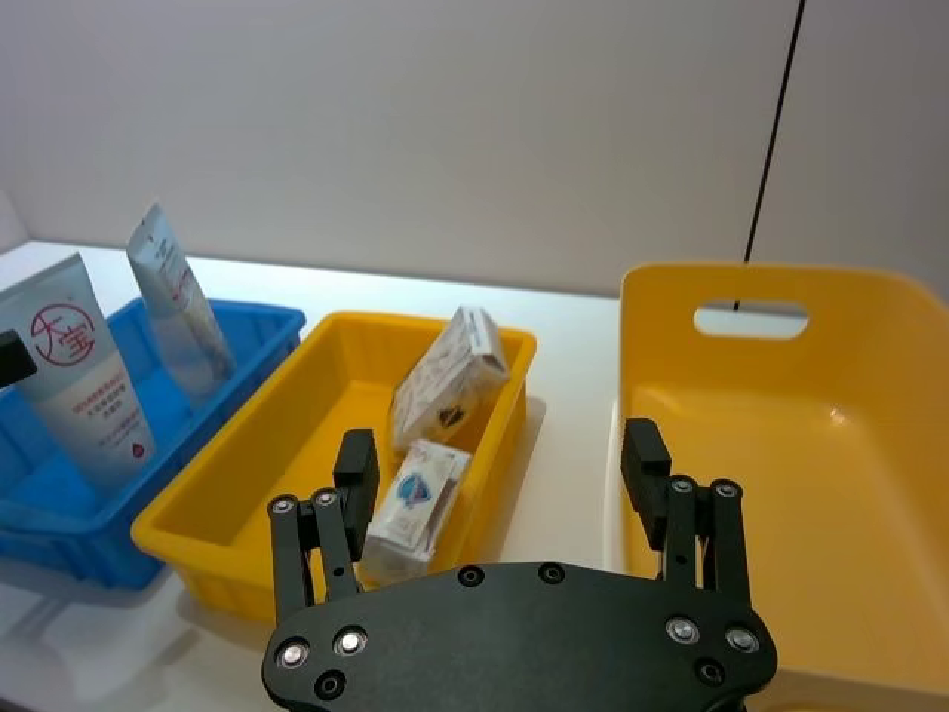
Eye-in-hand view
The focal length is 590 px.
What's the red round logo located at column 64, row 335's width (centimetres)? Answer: 3.2 centimetres
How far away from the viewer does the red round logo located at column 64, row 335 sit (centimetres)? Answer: 33.7 centimetres
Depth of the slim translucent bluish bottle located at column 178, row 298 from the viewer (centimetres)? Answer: 41.5 centimetres
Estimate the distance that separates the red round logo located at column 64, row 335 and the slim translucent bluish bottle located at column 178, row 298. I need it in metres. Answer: 0.088 metres
